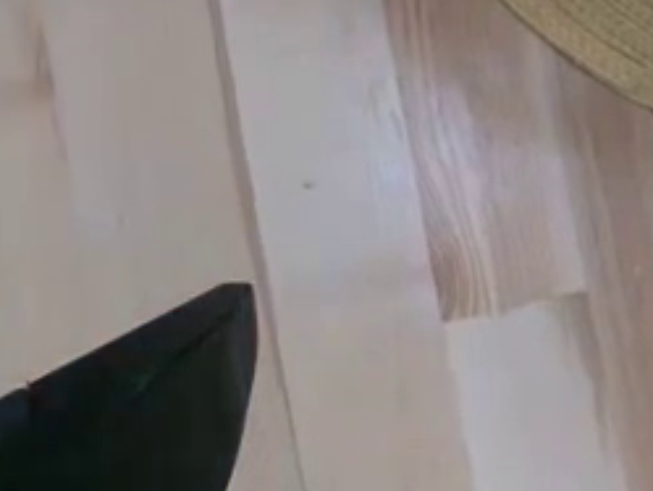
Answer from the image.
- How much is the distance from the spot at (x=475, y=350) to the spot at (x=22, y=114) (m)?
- roughly 0.131 m
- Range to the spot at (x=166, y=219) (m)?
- roughly 0.224 m
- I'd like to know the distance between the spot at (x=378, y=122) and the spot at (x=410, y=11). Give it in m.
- roughly 0.033 m
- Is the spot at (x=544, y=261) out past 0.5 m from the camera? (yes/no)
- no
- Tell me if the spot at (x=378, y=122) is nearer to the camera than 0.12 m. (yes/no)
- no
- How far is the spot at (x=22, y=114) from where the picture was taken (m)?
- roughly 0.222 m
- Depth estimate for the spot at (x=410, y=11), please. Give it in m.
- roughly 0.234 m
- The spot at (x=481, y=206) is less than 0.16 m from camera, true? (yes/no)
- no
